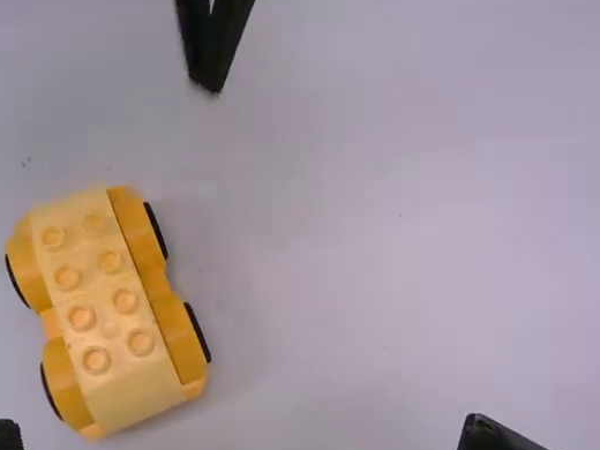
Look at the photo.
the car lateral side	left
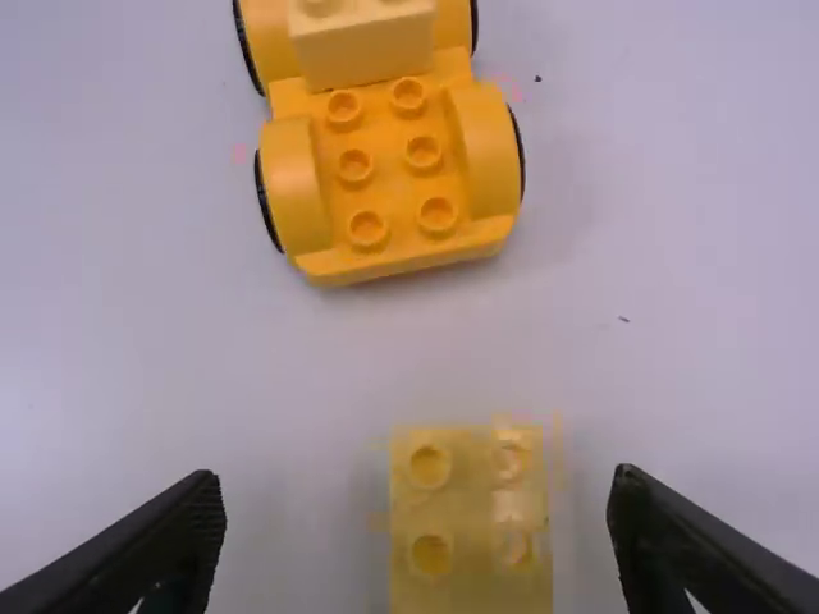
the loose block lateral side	right
